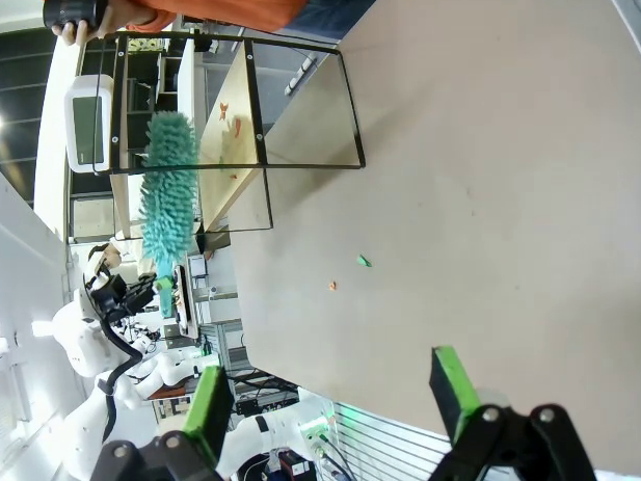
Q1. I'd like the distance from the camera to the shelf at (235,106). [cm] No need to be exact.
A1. About 52 cm.

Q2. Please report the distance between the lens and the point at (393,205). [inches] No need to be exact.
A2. Depth: 19 in.

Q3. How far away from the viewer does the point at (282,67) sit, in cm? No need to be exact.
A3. Depth: 222 cm.

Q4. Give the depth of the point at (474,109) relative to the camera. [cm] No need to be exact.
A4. Its depth is about 35 cm.

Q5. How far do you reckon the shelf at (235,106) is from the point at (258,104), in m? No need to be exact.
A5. Around 0.08 m.

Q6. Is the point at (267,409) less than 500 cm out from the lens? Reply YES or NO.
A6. YES

